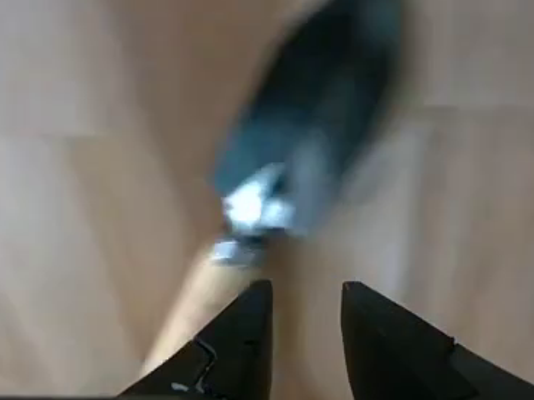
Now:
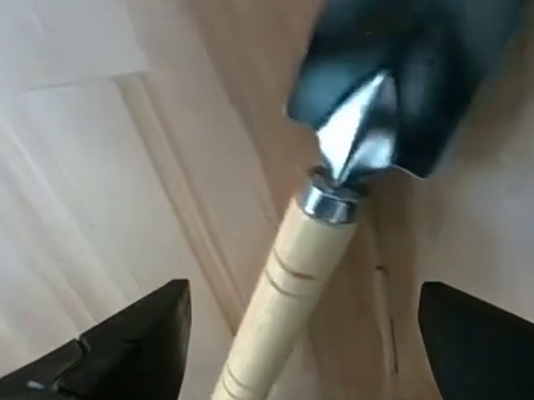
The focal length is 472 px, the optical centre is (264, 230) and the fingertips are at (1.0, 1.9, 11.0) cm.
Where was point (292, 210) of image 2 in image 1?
[206, 256]
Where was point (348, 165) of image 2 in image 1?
[255, 224]
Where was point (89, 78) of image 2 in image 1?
[39, 136]
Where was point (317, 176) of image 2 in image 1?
[223, 231]
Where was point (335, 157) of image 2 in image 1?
[240, 217]
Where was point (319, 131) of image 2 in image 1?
[227, 197]
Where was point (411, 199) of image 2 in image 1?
[294, 254]
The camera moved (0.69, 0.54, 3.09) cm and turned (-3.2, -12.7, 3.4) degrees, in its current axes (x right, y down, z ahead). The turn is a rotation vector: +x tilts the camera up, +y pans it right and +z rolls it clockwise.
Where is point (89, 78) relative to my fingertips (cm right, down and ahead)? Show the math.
Match in image 1: (39, 136)
Lens distortion: small
With the camera's turn undone = (39, 136) rotated by (3.2, 12.7, -3.4) degrees = (150, 126)
Shift in x = 150 − 89 = 61 px
Pixels from centre = 150 − 264 = -114 px
Depth = (focal length × move right − pixels from centre × move ahead) ÷ shift = (472 × 0.69 − (-114) × 3.09) ÷ 61 = (325.68 − (-352.26)) ÷ 61 = 677.94 ÷ 61 = 11.1 cm
Right of the camera = (x − centre x) × depth ÷ focal length = (89 − 264) × 11.1 ÷ 472 = -4.1 cm
Down from the camera = (y − centre y) × depth ÷ focal length = (78 − 230) × 11.1 ÷ 472 = -3.6 cm
From the fingertips = (right, down, depth) − fingertips = (-4.1, -3.6, 11.1) − (1.0, 1.9, 11.0) = (-5.1, -5.5, 0.1) cm
Would closing now pinch that exact spot? no
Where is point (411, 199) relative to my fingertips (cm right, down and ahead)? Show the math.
Match in image 1: (294, 254)
Lens distortion: small
With the camera's turn undone = (294, 254) rotated by (3.2, 12.7, -3.4) degrees = (403, 223)
Shift in y = 223 − 199 = 24 px
Pixels from centre = 223 − 230 = -7 px
Depth = (focal length × move down − pixels from centre × move ahead) ÷ shift = (472 × 0.54 − (-7) × 3.09) ÷ 24 = (254.88 − (-21.63)) ÷ 24 = 276.51 ÷ 24 = 11.5 cm
Right of the camera = (x − centre x) × depth ÷ focal length = (411 − 264) × 11.5 ÷ 472 = 3.6 cm
Down from the camera = (y − centre y) × depth ÷ focal length = (199 − 230) × 11.5 ÷ 472 = -0.8 cm
From the fingertips = (right, down, depth) − fingertips = (3.6, -0.8, 11.5) − (1.0, 1.9, 11.0) = (2.6, -2.7, 0.5) cm
Would closing now pinch that exact spot? no
